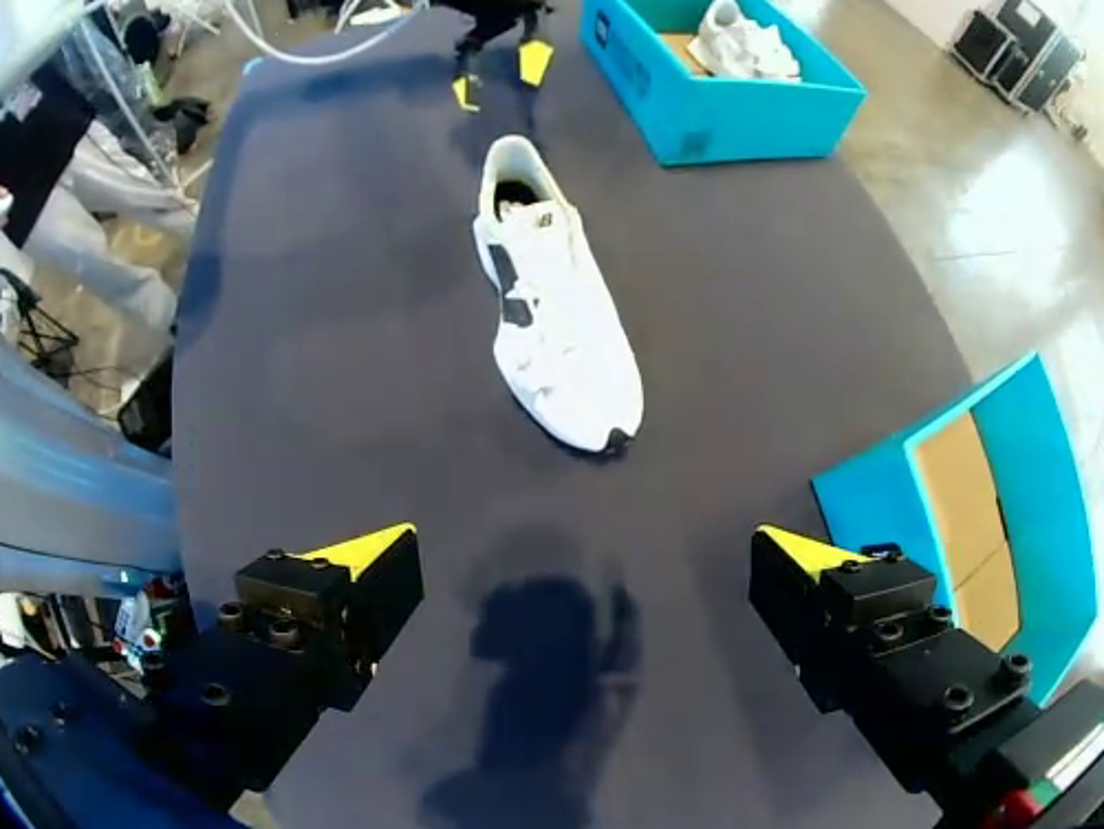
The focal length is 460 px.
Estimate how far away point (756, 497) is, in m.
0.40
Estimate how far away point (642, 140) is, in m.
0.56
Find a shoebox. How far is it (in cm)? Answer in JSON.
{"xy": [697, 120], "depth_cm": 47.7}
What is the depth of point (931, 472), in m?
0.42
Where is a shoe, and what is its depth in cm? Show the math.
Pixel: (565, 358)
Opposite edges: (500, 317), (603, 278)
Apparent size = sqrt((603 - 500)^2 + (317 - 278)^2) = 110 px
True size: about 9.3 cm
Distance from the camera = focal length * true size / apparent size = 460 * 9.3 / 110 = 38.9 cm
